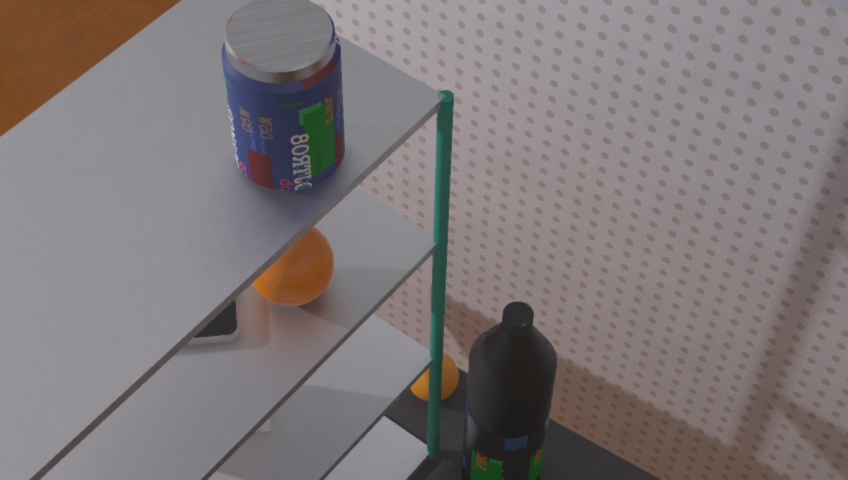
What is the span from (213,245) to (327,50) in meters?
0.174

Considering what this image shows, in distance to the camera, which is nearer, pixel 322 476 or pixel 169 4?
pixel 322 476

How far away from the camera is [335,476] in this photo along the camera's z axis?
1.616 meters

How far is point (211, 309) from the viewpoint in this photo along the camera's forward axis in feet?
3.470

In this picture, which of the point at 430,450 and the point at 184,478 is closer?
the point at 184,478

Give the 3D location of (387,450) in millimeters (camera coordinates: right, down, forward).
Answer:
(-41, 237, 1638)

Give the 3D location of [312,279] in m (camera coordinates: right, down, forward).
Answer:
(-0.096, 0.034, 1.252)

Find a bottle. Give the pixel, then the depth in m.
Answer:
[508, 399], 1.426 m

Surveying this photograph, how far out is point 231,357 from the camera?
4.131ft

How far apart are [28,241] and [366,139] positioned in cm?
27.3

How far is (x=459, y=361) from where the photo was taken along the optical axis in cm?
226.1

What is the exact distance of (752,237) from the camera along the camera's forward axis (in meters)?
1.687

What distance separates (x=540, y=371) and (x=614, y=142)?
395mm

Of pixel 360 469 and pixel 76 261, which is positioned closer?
pixel 76 261

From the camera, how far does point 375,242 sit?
4.398ft

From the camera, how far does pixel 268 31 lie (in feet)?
3.443

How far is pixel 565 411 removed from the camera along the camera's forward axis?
2.182 metres

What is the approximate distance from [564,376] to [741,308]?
398 millimetres
